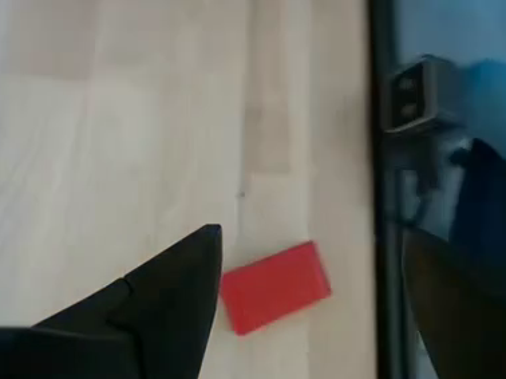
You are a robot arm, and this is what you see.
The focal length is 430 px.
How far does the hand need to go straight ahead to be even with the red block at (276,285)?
About 11.1 cm.
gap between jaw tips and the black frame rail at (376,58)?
I estimate 24.6 cm.
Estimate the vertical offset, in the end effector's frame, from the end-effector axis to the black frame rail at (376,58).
You'd move 2.3 cm up.
